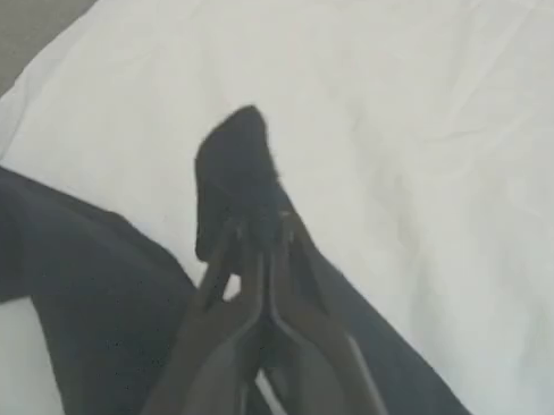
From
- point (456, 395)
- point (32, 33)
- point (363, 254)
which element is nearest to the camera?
point (456, 395)

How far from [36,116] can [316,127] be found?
142 mm

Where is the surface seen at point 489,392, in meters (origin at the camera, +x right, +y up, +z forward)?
(0.081, -0.071, 0.222)

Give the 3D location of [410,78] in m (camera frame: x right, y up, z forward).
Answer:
(0.072, 0.070, 0.304)

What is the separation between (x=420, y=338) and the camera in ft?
0.759

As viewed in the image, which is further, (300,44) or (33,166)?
(300,44)

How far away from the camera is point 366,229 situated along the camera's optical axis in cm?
25.5

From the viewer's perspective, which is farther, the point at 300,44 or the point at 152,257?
the point at 300,44

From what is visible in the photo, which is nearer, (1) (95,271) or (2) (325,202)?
(1) (95,271)

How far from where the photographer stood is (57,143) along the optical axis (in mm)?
268

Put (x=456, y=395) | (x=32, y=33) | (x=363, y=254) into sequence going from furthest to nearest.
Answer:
1. (x=32, y=33)
2. (x=363, y=254)
3. (x=456, y=395)

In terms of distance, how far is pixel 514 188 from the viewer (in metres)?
0.270

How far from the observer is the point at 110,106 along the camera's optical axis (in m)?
0.281

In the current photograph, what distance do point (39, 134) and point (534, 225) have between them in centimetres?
23.9

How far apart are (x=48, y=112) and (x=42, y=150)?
0.024m

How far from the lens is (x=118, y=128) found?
0.275 meters

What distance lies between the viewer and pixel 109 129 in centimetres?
27.4

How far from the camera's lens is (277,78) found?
0.978 feet

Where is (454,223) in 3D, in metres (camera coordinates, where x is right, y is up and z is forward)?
(0.080, -0.007, 0.258)

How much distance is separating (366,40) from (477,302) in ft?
0.522

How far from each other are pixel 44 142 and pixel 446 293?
199 millimetres

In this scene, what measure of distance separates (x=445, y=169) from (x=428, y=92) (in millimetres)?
50

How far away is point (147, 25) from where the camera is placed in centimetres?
31.3
